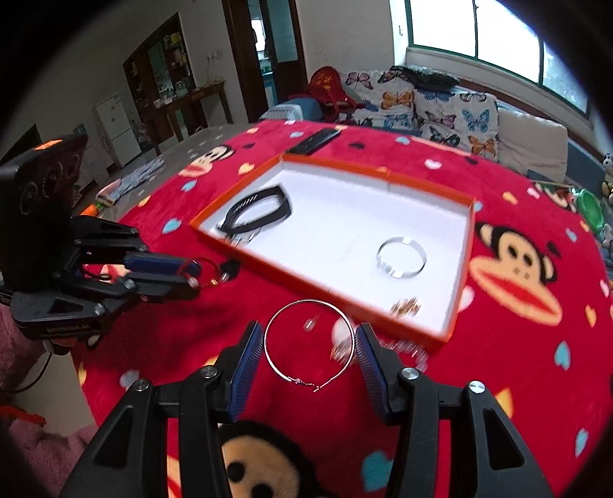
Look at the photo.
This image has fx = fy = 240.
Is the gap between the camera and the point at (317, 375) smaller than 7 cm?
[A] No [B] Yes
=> [A]
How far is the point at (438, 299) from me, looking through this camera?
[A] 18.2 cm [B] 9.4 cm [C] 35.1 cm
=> [A]
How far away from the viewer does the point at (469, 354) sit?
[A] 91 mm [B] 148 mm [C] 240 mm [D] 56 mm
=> [B]
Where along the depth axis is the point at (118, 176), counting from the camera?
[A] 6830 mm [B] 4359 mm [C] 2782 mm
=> [C]
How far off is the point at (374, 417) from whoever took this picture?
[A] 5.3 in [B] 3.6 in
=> [A]
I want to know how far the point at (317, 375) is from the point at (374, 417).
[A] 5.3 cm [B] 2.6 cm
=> [A]
